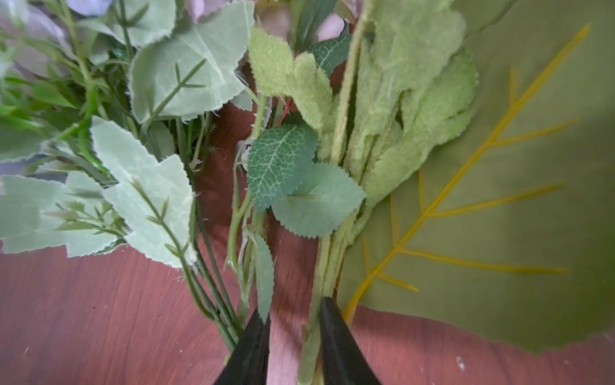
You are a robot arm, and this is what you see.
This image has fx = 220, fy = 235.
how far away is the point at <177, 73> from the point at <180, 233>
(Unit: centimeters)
6.7 cm
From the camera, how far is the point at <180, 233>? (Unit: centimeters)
9.9 cm
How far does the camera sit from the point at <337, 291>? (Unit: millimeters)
108 mm
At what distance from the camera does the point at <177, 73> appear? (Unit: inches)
3.8 in
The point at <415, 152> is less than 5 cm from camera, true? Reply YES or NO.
NO
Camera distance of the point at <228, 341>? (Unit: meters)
0.102 m
